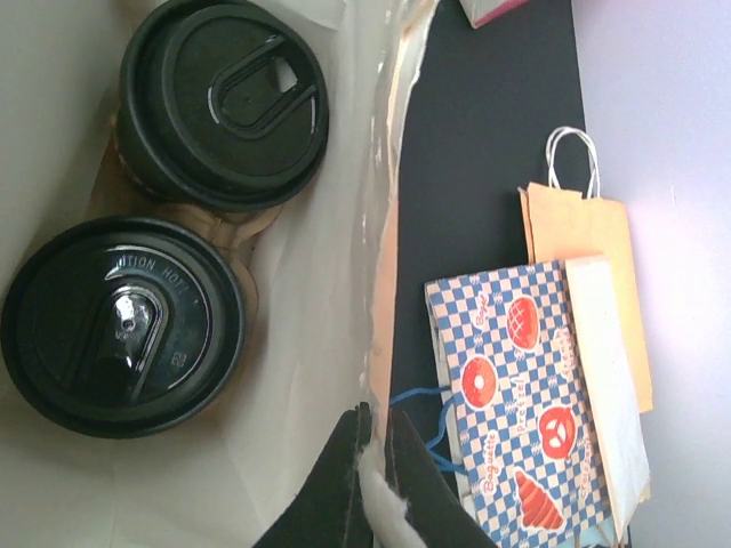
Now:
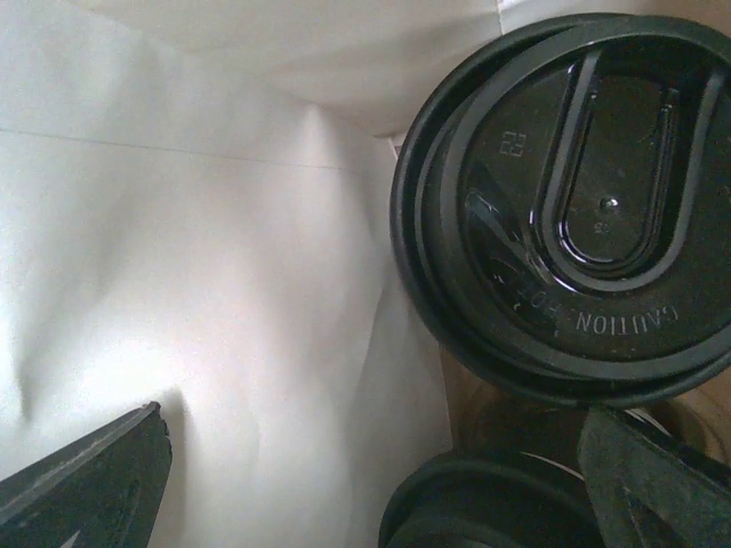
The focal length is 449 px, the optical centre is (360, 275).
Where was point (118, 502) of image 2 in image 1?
on the gripper
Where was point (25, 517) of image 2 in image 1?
on the gripper
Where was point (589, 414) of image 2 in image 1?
on the gripper
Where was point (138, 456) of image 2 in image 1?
on the gripper
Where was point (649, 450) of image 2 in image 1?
on the gripper
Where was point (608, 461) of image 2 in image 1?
on the gripper
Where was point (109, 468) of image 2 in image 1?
on the gripper
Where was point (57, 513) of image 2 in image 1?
on the gripper
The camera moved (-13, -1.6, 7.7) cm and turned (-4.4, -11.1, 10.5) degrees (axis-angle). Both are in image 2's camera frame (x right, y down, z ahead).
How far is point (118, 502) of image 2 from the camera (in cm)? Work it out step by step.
Match in image 1: it moves with the camera, so can't triangulate
Depth by eye ≈ 8.0 cm
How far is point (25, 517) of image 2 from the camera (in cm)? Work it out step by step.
Match in image 1: it moves with the camera, so can't triangulate
Depth by eye ≈ 5.8 cm
